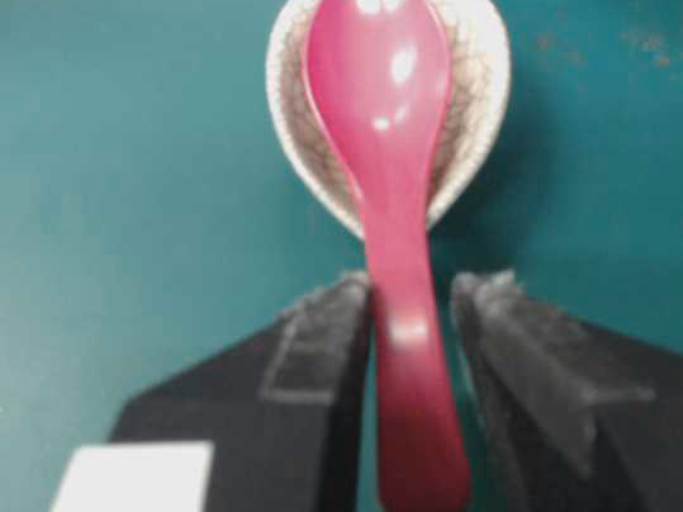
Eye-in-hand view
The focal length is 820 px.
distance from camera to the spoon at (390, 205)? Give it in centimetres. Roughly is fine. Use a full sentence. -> The estimated depth of the spoon at (390, 205) from the camera is 18 cm.
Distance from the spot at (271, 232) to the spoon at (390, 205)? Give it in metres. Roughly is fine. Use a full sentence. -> The real-world distance between the spoon at (390, 205) and the spot at (271, 232) is approximately 0.05 m.
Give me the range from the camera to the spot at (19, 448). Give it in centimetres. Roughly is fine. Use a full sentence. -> The z-distance from the camera to the spot at (19, 448) is 19 cm.
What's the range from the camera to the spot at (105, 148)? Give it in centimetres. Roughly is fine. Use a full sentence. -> The spot at (105, 148) lies at roughly 24 cm from the camera.
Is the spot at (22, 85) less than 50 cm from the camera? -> yes
